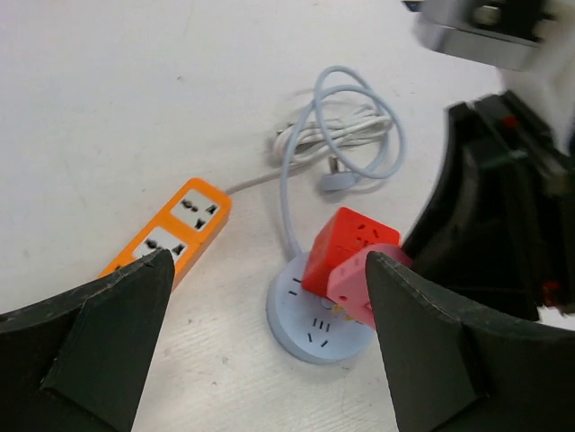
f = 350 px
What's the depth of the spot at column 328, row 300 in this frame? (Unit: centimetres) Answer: 32.0
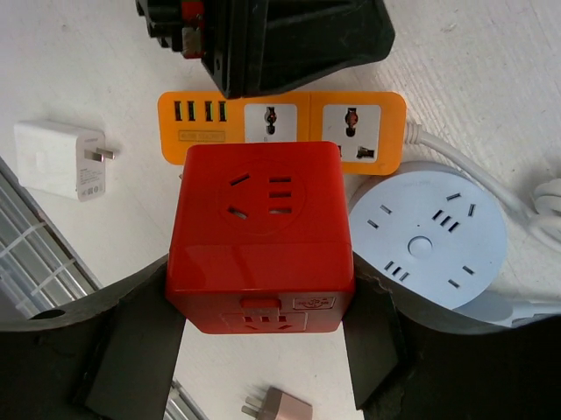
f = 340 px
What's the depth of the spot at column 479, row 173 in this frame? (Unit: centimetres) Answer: 22.0
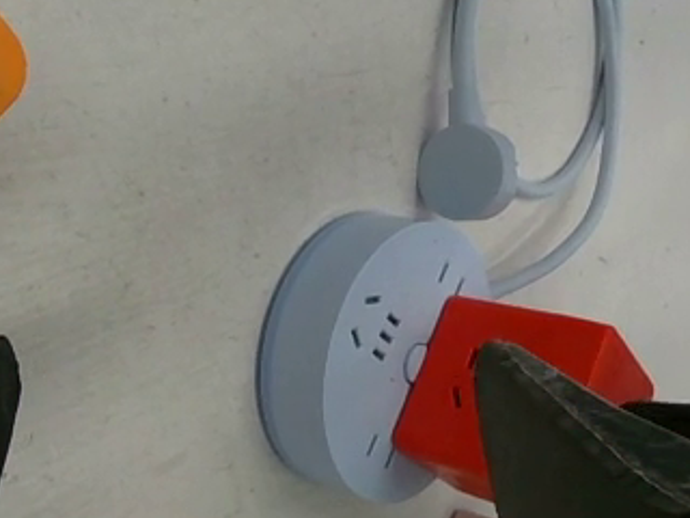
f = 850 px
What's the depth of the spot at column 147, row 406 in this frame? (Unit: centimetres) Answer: 24.6
